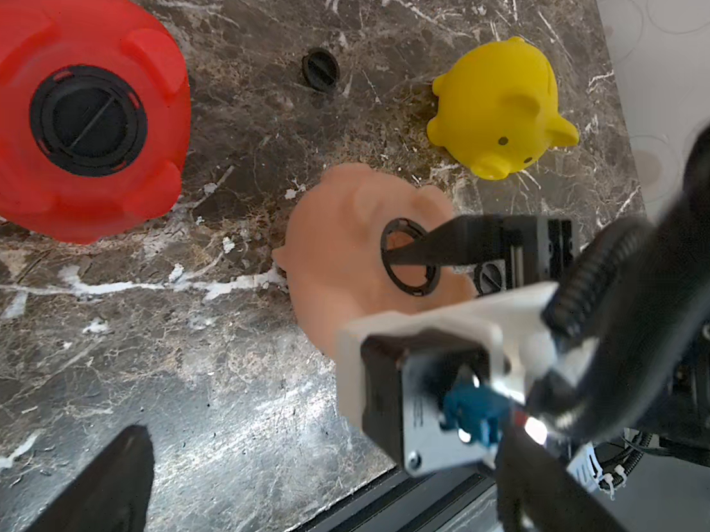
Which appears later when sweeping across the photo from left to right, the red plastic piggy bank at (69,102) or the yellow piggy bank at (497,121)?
The yellow piggy bank.
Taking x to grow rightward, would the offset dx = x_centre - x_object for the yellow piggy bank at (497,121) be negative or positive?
Negative.
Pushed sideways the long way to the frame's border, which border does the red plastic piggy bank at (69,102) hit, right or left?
Right.
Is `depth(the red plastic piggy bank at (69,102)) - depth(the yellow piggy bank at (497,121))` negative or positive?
Negative.
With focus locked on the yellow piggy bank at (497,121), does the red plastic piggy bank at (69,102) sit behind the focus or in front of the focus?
In front of the focus.
